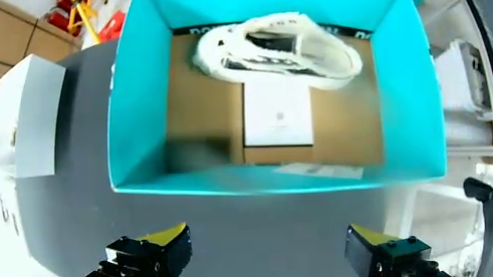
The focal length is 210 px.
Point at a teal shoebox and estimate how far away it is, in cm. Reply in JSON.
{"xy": [135, 97], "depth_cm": 23.4}
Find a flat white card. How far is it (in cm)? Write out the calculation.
Position in the image: (278, 112)
Edge pixels: (244, 112), (311, 112)
Span in the image = 311 - 244 = 67 px
Real span ≈ 11.2 cm
Depth = focal length · real span / span in the image = 210 · 11.2 / 67 = 35.1 cm
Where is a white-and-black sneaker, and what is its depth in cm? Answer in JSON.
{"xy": [280, 46], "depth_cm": 29.1}
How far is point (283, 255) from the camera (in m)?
0.350
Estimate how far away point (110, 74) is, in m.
0.344
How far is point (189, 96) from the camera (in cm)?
33.8
